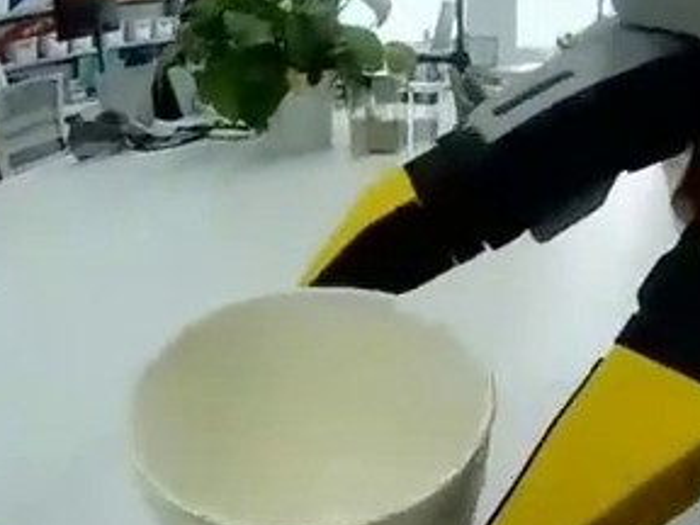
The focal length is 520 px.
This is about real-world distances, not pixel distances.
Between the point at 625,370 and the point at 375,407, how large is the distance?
0.053 meters

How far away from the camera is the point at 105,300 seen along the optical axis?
1.246ft

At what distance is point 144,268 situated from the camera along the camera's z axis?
1.410 feet

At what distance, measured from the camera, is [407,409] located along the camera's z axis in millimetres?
101

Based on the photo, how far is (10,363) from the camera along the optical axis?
0.989ft

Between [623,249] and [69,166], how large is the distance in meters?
0.982

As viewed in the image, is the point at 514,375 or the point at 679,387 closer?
the point at 679,387

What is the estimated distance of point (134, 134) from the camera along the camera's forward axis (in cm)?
101.1

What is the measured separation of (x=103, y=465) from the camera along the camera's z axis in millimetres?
218

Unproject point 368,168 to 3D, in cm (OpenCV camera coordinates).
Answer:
(2.4, -12.8, 69.4)

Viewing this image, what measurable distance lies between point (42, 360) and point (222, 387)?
0.274m

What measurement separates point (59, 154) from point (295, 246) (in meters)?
2.804

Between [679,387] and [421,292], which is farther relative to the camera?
[421,292]

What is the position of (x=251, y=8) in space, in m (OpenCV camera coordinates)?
(-0.145, -0.376, 0.684)

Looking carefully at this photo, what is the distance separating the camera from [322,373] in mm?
108

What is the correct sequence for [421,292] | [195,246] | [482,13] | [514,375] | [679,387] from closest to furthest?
[679,387] → [514,375] → [421,292] → [195,246] → [482,13]

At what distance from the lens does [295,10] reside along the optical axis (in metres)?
0.682
